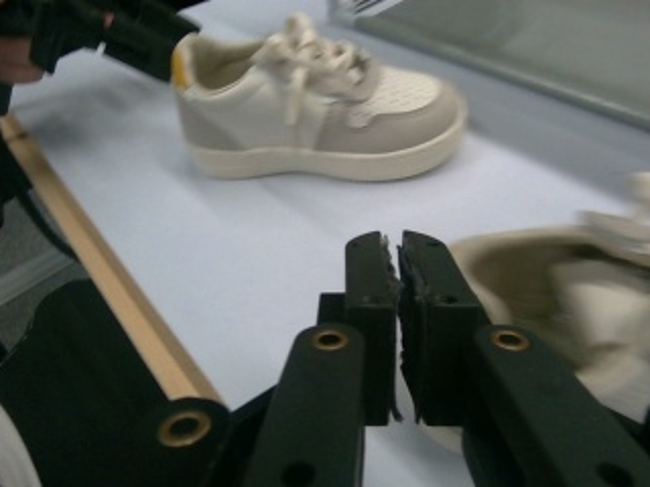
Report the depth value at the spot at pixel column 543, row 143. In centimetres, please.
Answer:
24.5 cm
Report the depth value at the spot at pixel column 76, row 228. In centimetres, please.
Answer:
27.1 cm
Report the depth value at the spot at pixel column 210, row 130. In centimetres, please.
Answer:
24.2 cm
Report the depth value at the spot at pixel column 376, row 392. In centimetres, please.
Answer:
7.8 cm
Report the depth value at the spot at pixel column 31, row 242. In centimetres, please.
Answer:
122.8 cm
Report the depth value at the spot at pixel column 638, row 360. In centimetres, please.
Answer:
9.0 cm
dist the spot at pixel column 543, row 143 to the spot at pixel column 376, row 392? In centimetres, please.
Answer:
22.1 cm
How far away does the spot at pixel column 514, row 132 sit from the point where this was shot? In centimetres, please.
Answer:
25.6 cm
